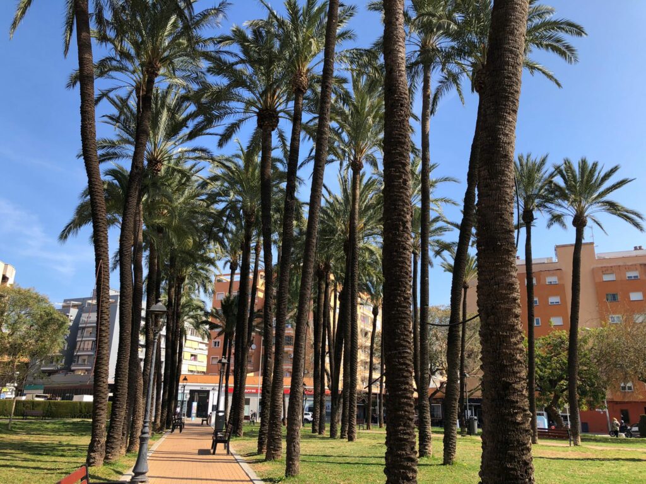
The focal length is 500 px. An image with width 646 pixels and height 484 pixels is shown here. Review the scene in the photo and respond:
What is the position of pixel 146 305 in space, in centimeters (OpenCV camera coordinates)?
(-812, 292, 2308)

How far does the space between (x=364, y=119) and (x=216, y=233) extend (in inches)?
486

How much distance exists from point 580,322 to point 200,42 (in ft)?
183

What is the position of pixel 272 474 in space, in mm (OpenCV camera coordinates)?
(-1329, 6102, 13109)

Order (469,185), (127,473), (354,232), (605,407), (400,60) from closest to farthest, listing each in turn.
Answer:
(400,60)
(127,473)
(469,185)
(354,232)
(605,407)

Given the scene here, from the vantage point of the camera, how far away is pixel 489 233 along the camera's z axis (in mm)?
6281

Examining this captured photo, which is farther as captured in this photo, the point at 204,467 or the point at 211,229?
the point at 211,229

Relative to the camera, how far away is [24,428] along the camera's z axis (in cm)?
3112

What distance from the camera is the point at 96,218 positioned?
14.6 meters

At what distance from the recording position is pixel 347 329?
27.9 meters

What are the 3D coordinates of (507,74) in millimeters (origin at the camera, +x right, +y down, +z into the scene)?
(2490, -2260, 6758)

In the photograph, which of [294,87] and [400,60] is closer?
[400,60]

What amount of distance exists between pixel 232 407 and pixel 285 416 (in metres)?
26.2

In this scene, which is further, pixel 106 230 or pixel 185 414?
pixel 185 414

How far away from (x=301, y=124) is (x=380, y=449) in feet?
43.0

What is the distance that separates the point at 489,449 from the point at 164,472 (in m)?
11.4

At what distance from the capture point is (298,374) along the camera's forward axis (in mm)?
14250

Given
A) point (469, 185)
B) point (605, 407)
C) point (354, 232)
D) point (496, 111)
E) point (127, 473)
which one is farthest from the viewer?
point (605, 407)

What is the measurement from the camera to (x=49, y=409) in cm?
5181

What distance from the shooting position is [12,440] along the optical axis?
70.6 ft

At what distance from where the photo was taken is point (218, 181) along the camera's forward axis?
95.2ft

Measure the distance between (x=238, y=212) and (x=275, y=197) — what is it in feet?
7.46

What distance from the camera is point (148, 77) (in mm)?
17375
